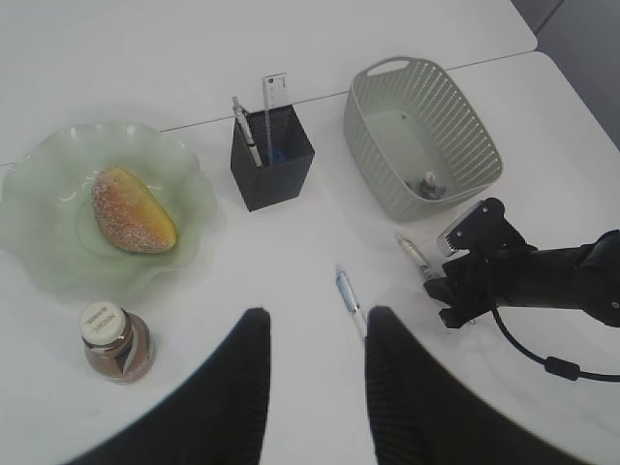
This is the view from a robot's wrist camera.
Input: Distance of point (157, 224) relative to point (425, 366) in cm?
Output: Between point (425, 366) and point (157, 224), the distance is 48.3 cm.
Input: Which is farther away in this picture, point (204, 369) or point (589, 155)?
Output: Of the two, point (204, 369) and point (589, 155), the farther is point (589, 155).
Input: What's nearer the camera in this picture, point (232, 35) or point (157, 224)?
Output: Between point (232, 35) and point (157, 224), the one that comes first in depth is point (157, 224).
